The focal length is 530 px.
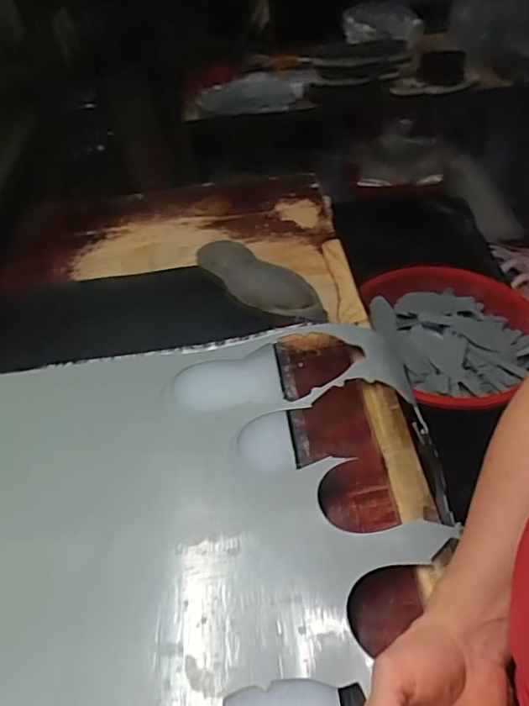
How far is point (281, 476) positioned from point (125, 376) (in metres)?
0.212

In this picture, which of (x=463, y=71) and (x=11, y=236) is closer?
(x=11, y=236)

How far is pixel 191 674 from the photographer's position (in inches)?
15.10

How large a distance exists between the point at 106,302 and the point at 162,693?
1.479 feet

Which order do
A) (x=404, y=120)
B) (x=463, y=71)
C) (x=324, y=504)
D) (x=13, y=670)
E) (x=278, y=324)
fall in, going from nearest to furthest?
1. (x=13, y=670)
2. (x=324, y=504)
3. (x=278, y=324)
4. (x=463, y=71)
5. (x=404, y=120)

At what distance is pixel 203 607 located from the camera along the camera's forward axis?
414mm

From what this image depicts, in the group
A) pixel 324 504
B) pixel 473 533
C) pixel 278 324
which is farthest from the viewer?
pixel 278 324

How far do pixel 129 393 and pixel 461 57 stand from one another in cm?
153.2

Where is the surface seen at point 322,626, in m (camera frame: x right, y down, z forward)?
(0.043, 0.203, 0.397)

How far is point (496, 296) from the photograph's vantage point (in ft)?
3.823

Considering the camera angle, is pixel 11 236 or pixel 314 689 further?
pixel 11 236

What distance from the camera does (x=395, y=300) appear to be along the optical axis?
3.840 ft

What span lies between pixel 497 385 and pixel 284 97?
1021 millimetres

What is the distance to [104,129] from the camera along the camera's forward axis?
1.093 m

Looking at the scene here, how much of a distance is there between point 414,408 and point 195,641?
0.312 meters

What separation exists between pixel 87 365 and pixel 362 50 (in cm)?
114.2

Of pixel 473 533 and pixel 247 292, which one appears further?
pixel 247 292

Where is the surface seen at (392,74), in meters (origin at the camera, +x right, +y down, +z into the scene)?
(0.352, -0.765, 1.470)

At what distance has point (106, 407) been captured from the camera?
0.562m

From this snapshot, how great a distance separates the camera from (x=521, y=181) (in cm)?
168.8

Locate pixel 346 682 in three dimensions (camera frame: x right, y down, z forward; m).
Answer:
(0.057, 0.227, 0.369)

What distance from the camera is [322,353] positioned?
0.632 metres

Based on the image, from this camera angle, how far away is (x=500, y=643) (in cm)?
33.0
